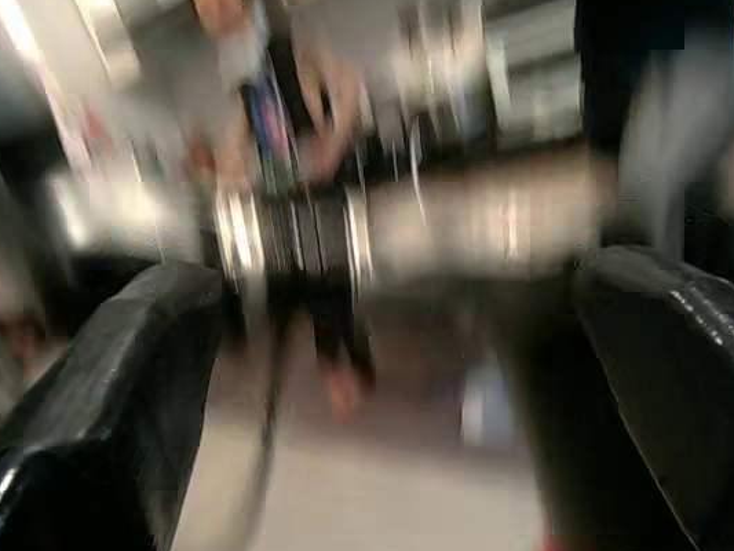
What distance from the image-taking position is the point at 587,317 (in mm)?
99

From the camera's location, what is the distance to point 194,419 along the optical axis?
0.08 meters

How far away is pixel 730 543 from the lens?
0.07 metres

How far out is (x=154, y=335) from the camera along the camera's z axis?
6.9cm

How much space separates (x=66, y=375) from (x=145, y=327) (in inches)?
0.40

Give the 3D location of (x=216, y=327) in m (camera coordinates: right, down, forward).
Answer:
(-0.025, 0.009, 0.094)

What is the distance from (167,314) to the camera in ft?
0.24

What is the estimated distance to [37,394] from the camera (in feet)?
0.21

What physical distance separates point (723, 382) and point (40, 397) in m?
0.08

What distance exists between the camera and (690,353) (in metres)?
0.07

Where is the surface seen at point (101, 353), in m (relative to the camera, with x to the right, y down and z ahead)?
(-0.031, 0.009, 0.065)

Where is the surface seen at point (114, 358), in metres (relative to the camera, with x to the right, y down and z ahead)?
(-0.029, 0.009, 0.064)

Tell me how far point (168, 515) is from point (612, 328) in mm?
71

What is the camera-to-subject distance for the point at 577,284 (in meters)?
0.10

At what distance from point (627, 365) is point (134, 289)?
0.244ft

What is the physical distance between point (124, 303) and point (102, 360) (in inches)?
0.51

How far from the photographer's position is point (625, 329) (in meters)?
0.08
